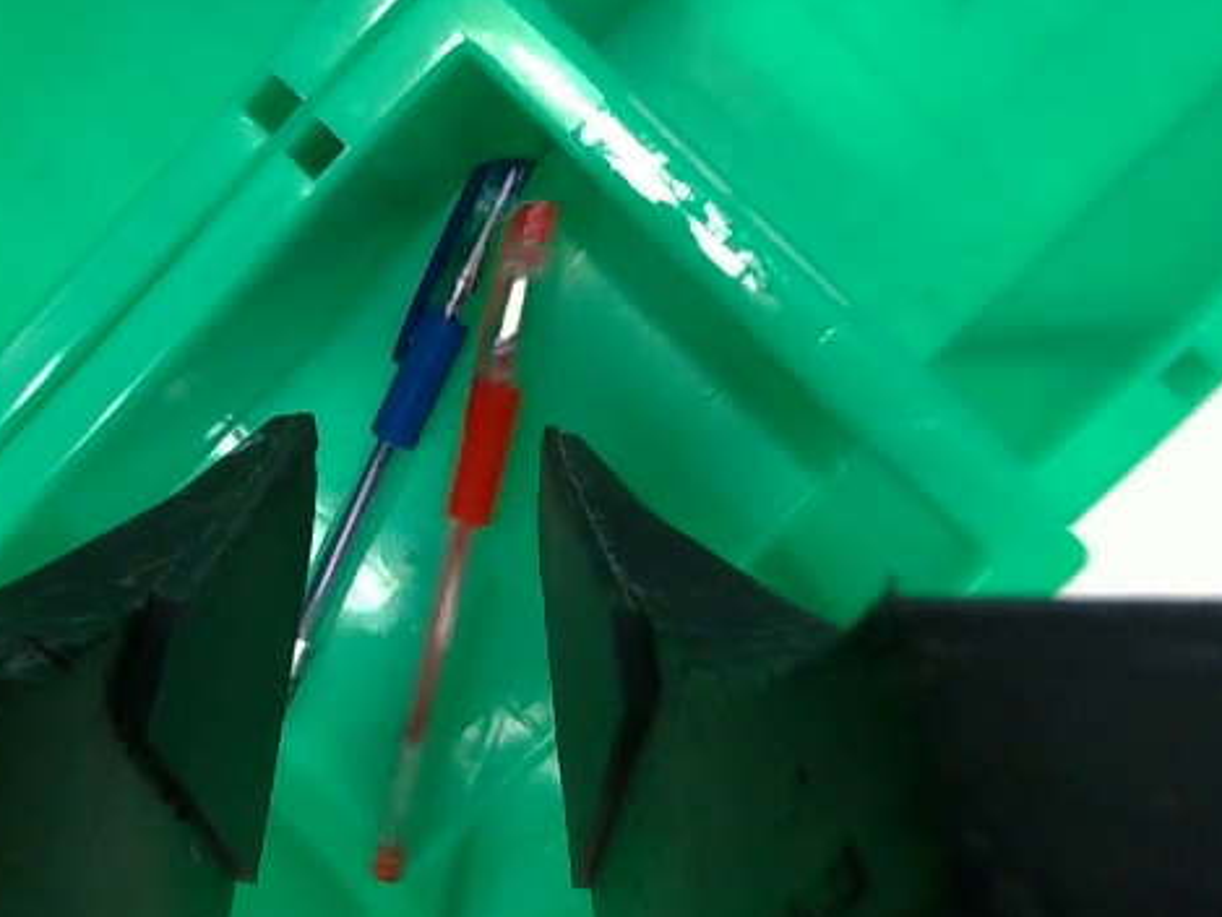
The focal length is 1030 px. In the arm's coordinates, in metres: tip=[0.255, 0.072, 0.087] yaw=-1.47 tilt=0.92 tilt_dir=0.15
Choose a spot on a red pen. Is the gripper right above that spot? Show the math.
Red pen: at (493, 402)
Where the gripper would land: (454, 426)
Error right in the image ~ 0.009 m
Error up in the image ~ 0.005 m
Image right, in the arm's axes = (cos(yaw), sin(yaw)) = (cos(-1.47), sin(-1.47)) = (0.101, -0.995)
Image up, in the arm's axes = (-sin(yaw), cos(yaw)) = (0.995, 0.101)
Move = error right * image right + error up * image up = 0.009 * (0.101, -0.995) + 0.005 * (0.995, 0.101) = (0.006, -0.008) m
New position = tip + move = (0.255, 0.072) + (0.006, -0.008) = (0.261, 0.064) m
Length of the move = sqrt(0.006**2 + (-0.008)**2) = 0.010 m
Lined up (within 0.02 m)? 0.010 < 0.02, so yes
